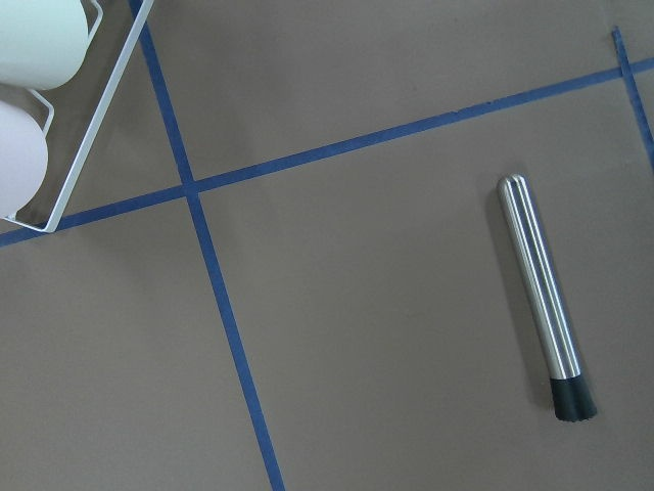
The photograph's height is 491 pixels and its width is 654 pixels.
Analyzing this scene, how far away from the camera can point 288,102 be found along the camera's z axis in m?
0.398

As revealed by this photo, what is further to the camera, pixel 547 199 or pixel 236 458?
pixel 547 199

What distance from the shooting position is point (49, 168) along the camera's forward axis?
37.4 centimetres

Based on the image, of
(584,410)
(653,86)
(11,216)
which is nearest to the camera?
(11,216)

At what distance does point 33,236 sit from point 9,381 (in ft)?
0.372

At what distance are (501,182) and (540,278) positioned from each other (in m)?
0.087

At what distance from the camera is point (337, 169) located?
0.400 meters

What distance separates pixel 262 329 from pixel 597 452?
31.2 cm

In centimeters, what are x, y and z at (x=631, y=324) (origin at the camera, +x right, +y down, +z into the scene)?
(27.0, 6.8, 42.2)

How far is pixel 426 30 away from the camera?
0.412 meters

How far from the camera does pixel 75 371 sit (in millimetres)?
373

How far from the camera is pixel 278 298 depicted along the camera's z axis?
39.1 centimetres

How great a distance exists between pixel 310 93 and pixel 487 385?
0.952 feet

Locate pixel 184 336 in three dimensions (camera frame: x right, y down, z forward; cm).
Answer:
(-11.5, 7.0, 38.3)

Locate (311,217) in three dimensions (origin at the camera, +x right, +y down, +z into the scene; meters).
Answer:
(-0.014, -0.026, 0.396)

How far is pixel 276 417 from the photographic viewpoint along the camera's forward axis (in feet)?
1.273

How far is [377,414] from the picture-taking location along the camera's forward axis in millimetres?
396

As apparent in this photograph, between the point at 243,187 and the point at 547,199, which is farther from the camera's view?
the point at 547,199

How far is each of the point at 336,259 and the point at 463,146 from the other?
14.7 centimetres

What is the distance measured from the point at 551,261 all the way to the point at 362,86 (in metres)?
0.220

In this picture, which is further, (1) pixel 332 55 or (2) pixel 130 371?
(1) pixel 332 55

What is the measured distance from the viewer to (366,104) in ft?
1.327

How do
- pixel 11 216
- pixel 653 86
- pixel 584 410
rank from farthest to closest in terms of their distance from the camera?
pixel 653 86, pixel 584 410, pixel 11 216
